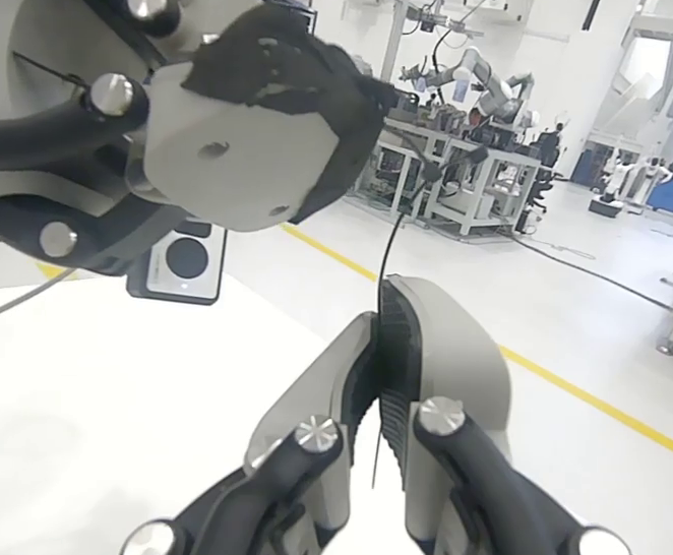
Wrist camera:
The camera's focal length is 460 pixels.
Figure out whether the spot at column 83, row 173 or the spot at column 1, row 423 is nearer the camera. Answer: The spot at column 83, row 173 is nearer the lens.
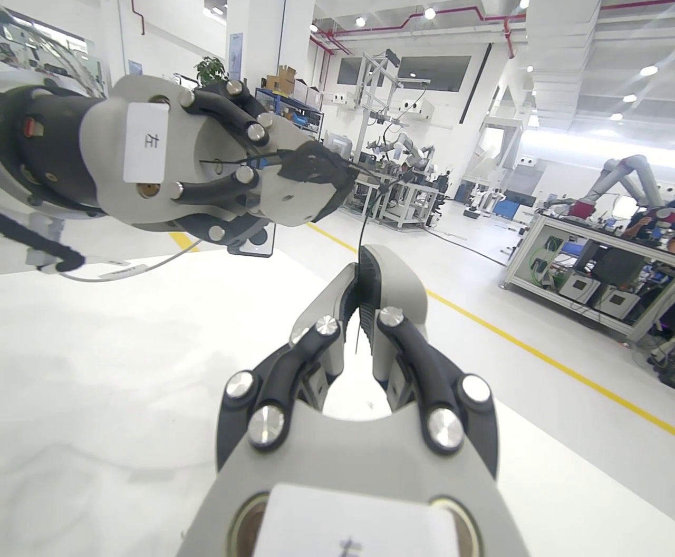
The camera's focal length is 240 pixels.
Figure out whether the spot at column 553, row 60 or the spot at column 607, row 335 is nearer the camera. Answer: The spot at column 607, row 335 is nearer the lens.
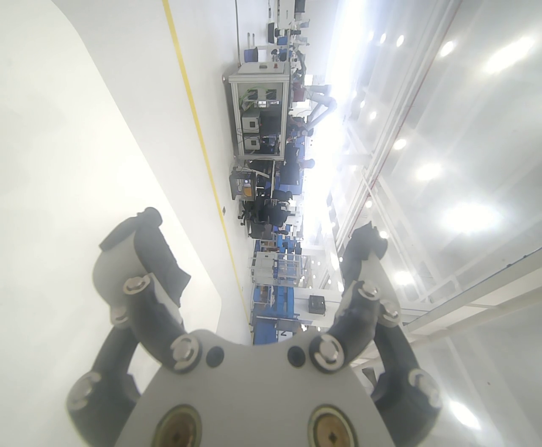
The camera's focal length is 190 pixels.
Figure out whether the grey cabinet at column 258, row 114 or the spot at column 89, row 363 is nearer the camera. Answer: The spot at column 89, row 363 is nearer the lens.
